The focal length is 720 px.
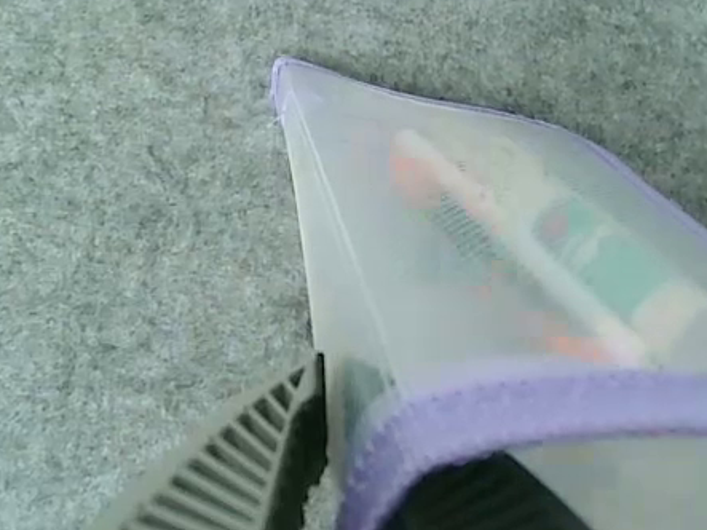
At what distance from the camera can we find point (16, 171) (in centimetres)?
27.6

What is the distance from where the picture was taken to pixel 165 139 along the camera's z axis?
28.1 centimetres

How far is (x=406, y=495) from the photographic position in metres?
0.101

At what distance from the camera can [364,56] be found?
0.944ft

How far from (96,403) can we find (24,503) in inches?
1.76

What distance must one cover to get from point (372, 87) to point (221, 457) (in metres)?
0.203

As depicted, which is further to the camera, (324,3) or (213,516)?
(324,3)

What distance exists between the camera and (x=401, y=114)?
25.4 centimetres

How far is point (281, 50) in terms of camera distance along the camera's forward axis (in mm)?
285

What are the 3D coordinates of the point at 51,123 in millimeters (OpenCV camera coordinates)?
(-113, -53, 277)

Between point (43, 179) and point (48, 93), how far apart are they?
0.032 meters

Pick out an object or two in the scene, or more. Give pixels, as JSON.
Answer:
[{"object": "stationery", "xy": [580, 261]}, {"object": "pouch", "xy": [406, 197]}]

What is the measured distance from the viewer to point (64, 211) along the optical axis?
27.8cm

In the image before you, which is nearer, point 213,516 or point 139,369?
point 213,516

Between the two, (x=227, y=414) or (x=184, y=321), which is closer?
(x=227, y=414)

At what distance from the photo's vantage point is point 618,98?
29.6cm

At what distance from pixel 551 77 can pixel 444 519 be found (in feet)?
0.785

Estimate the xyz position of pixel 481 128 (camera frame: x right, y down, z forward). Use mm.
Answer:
(46, -49, 259)
